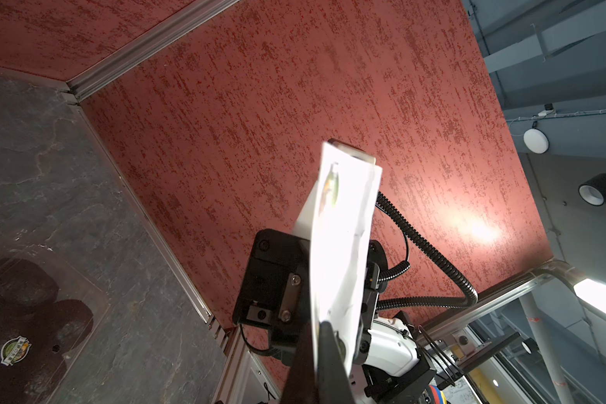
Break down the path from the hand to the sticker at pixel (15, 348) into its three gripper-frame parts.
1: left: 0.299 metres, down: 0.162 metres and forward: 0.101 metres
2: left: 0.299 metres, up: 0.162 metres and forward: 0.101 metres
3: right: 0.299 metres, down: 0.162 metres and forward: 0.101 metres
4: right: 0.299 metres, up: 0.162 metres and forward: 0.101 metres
1
